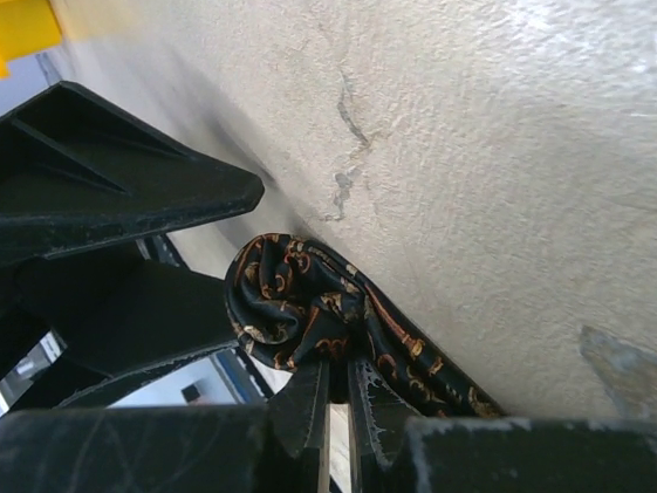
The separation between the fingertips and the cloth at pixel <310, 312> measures 18 millimeters.
